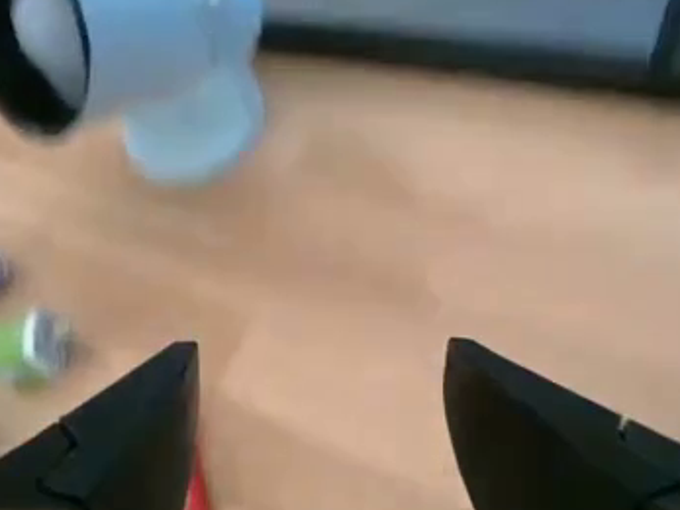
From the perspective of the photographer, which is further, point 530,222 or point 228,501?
point 530,222

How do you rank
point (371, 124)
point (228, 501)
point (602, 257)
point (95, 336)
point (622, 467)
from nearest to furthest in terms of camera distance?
point (622, 467) < point (228, 501) < point (602, 257) < point (95, 336) < point (371, 124)

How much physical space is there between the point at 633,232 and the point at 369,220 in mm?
135

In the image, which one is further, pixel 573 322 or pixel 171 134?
pixel 171 134

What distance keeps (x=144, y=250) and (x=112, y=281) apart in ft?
0.092

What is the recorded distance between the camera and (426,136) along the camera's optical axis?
0.396 m

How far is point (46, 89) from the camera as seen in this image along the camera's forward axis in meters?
0.356

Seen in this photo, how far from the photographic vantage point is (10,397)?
1.183 feet

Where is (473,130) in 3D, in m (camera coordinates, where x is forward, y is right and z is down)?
(0.390, 0.077, -0.074)

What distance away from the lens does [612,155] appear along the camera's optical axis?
360 millimetres

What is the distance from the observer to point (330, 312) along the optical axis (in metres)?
0.345

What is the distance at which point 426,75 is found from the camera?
1.386 feet

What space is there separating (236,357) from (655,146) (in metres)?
0.250

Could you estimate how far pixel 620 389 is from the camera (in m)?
0.295

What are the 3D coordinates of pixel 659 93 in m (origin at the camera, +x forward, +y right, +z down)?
(0.367, 0.171, -0.088)

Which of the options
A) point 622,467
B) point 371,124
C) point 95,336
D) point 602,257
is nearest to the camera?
point 622,467

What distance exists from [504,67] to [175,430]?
36.3 cm

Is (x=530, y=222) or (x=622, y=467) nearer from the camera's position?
(x=622, y=467)

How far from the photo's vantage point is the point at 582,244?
33.6 cm

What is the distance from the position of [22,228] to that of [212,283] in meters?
0.167

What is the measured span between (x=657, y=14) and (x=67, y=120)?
13.63 inches

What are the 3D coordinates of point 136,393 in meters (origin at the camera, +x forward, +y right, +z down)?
(0.081, -0.027, 0.018)

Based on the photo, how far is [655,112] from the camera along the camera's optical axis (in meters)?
0.368
